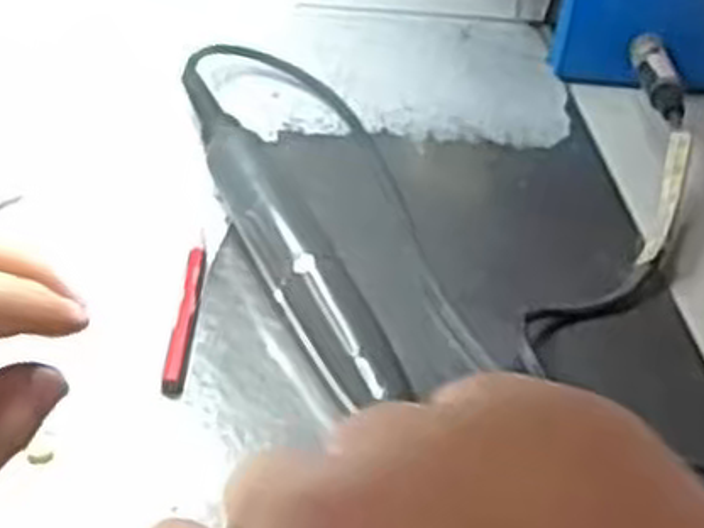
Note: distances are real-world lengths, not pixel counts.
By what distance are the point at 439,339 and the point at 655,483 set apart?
25.9cm

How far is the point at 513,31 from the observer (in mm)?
616

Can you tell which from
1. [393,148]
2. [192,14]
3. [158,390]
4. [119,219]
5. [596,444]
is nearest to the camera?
[596,444]

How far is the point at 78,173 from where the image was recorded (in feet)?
1.628

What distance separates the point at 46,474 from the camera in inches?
15.62

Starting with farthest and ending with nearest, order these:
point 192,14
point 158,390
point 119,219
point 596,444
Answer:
point 192,14 → point 119,219 → point 158,390 → point 596,444

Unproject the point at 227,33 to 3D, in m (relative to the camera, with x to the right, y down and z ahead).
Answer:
(-0.060, -0.111, 0.583)

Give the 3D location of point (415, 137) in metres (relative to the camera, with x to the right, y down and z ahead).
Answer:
(0.028, -0.056, 0.544)

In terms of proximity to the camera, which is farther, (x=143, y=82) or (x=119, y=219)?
(x=143, y=82)

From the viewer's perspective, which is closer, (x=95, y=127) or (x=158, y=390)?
(x=158, y=390)

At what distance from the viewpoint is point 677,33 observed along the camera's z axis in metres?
0.581

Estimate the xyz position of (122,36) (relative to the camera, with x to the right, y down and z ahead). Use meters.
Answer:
(-0.108, -0.107, 0.568)

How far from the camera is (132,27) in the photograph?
1.887ft

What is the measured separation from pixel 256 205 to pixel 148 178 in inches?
2.51

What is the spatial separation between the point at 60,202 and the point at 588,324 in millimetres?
209

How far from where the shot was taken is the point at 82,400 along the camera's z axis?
0.411 metres

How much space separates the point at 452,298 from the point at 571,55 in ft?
0.552

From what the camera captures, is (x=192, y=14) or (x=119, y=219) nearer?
(x=119, y=219)

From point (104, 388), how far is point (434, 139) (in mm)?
202

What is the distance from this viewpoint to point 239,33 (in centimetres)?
58.2

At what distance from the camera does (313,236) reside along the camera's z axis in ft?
1.490

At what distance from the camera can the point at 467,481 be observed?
0.635ft

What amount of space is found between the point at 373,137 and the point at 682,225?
0.439 feet
